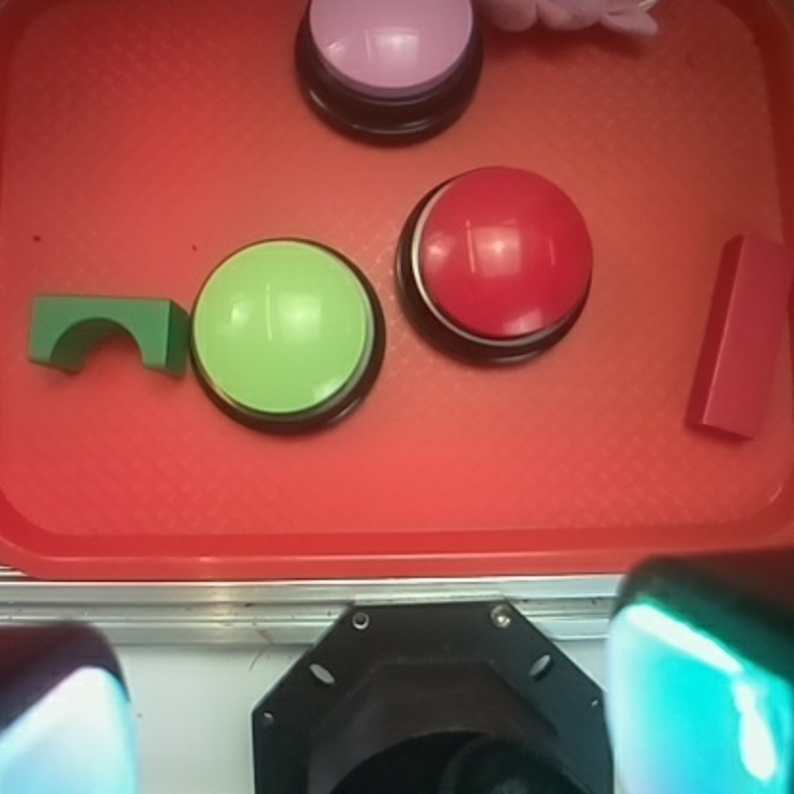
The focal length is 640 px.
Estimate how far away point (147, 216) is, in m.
0.29
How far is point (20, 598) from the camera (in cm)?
28.4
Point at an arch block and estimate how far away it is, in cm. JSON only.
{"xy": [106, 334], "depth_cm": 28.4}
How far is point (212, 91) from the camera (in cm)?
29.8
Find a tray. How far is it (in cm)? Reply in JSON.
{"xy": [369, 532], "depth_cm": 29.0}
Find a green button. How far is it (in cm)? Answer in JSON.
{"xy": [288, 330], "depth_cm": 26.0}
